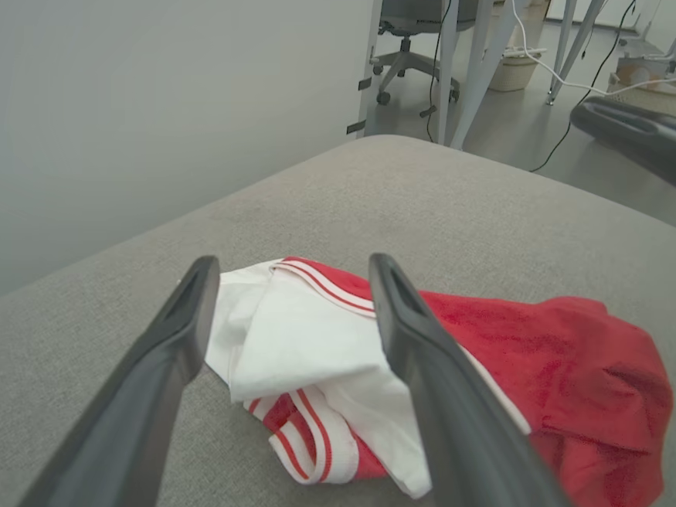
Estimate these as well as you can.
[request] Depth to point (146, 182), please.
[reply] 52.0 centimetres.
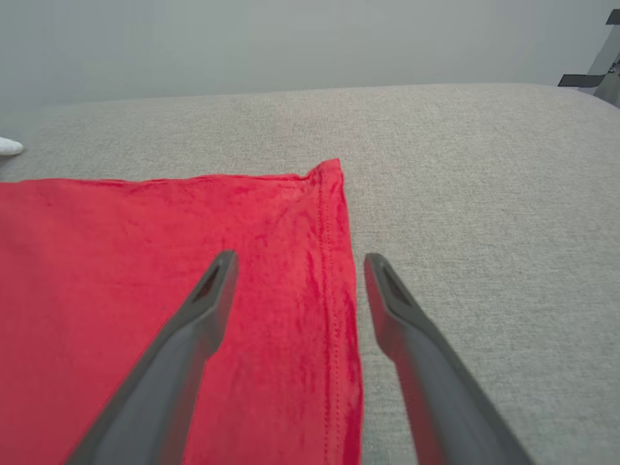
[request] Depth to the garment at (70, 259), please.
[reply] 17.0 centimetres.
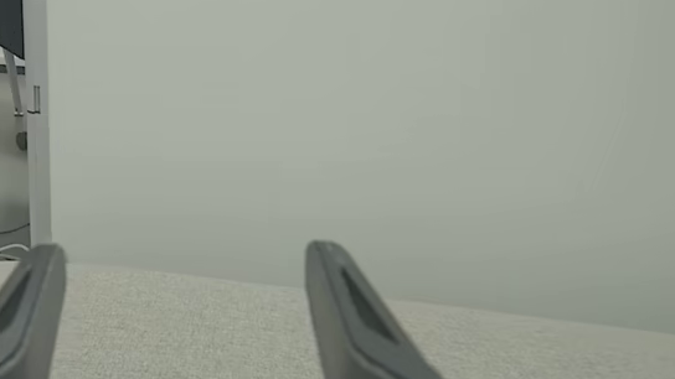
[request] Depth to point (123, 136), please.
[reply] 64.9 centimetres.
